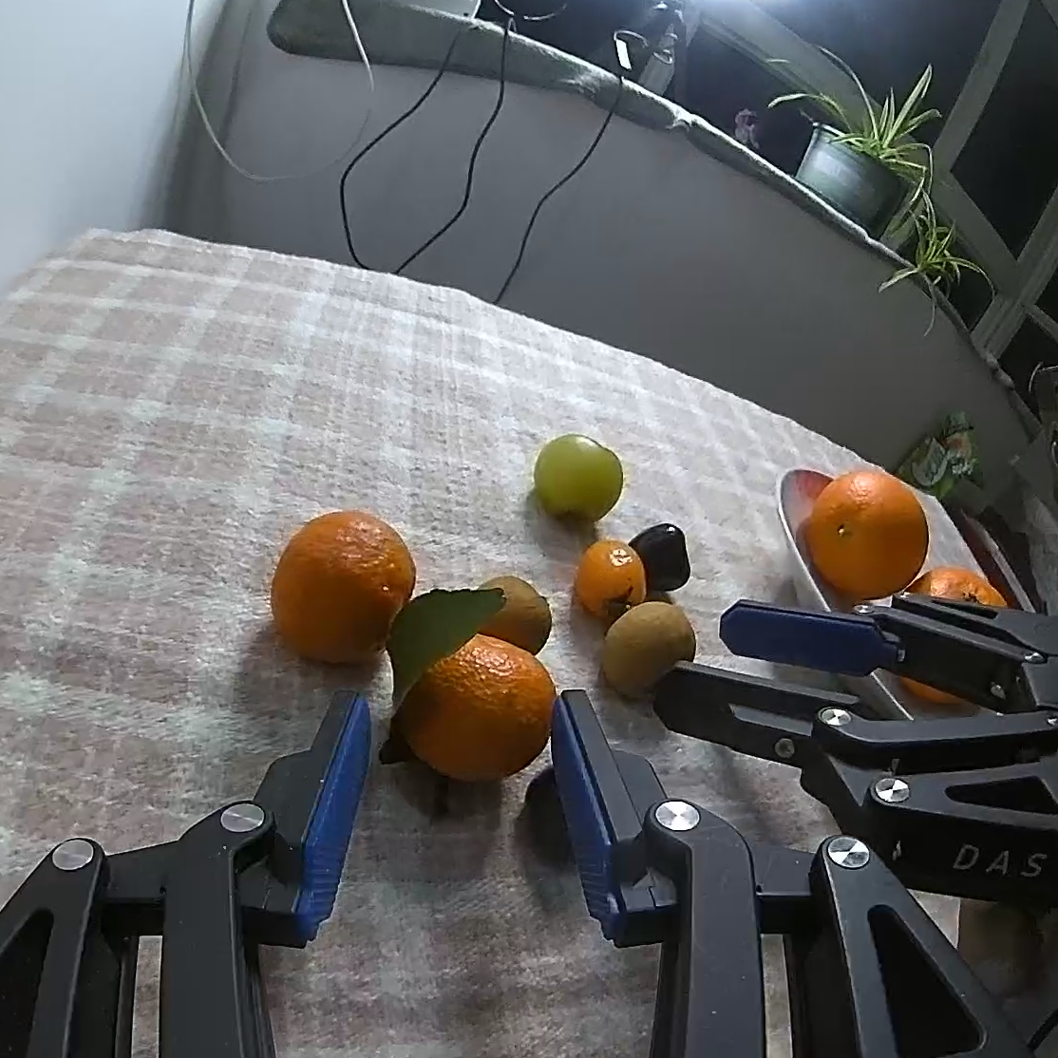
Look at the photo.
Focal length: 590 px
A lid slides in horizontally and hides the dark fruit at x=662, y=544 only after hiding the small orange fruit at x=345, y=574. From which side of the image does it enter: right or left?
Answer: left
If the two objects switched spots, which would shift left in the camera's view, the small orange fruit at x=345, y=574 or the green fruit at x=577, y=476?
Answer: the green fruit
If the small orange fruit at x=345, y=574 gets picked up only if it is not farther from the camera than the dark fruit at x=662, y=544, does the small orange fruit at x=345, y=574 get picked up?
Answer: yes
